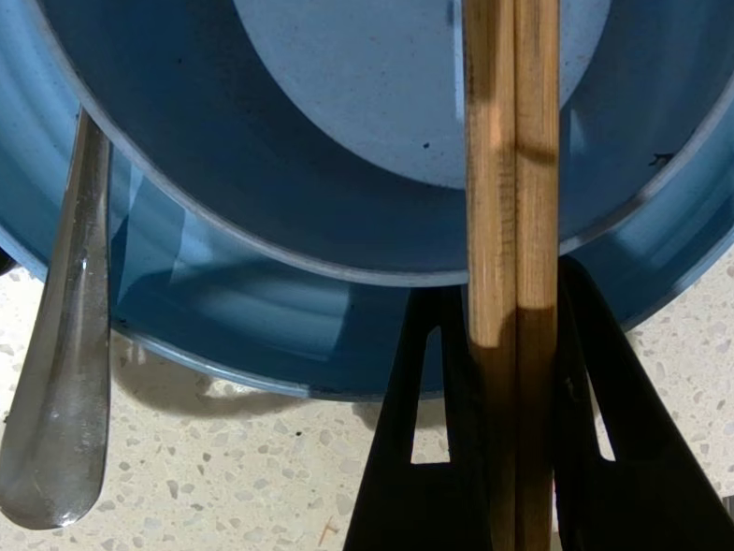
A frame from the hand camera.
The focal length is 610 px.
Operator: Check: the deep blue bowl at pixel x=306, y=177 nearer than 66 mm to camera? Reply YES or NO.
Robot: NO.
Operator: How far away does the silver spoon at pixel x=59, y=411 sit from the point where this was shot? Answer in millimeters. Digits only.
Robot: 128
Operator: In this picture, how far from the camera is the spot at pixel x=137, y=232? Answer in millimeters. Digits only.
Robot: 149
